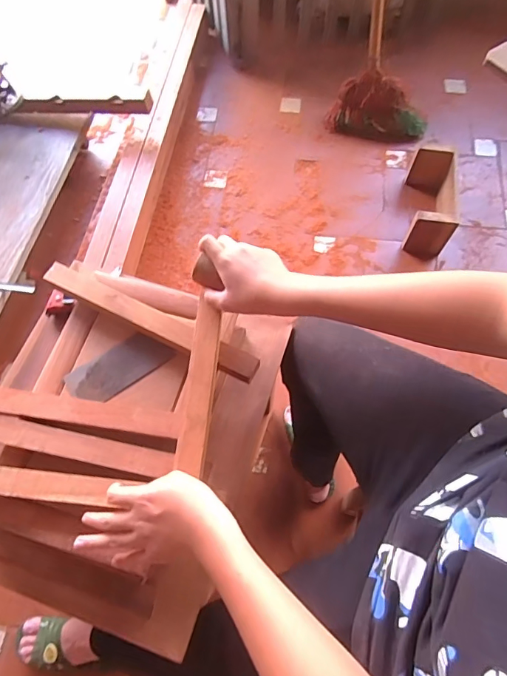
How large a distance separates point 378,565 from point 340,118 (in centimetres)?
150.0

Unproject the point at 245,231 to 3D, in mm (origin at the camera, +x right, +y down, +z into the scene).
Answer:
(-27, -340, 1403)

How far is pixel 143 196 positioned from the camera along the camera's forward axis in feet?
4.59

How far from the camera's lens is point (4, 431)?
557 millimetres

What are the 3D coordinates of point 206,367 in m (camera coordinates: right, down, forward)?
(-0.060, 0.038, 0.558)

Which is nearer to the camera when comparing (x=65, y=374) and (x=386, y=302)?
(x=386, y=302)

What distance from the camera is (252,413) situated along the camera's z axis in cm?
66.9

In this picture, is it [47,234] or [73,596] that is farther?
[47,234]

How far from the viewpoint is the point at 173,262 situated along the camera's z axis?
4.431 ft

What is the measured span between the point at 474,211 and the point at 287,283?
1184mm

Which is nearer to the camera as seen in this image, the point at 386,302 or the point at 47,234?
the point at 386,302

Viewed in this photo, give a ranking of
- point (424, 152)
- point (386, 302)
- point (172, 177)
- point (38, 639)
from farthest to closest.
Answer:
1. point (172, 177)
2. point (424, 152)
3. point (38, 639)
4. point (386, 302)

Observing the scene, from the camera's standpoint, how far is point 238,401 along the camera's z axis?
2.175 feet

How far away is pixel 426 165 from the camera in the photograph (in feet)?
4.49

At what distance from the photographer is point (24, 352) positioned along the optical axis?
716mm

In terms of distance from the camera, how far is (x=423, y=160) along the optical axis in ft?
4.46

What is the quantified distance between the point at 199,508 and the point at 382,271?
107.0 centimetres

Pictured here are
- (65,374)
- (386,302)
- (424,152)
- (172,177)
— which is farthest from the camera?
(172,177)

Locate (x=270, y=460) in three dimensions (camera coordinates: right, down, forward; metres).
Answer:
(0.042, 0.306, 1.102)

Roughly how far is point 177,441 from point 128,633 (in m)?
0.25

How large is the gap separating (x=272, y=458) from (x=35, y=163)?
115.6 centimetres

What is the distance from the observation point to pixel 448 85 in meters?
1.62

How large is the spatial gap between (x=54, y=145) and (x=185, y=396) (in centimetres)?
124.5
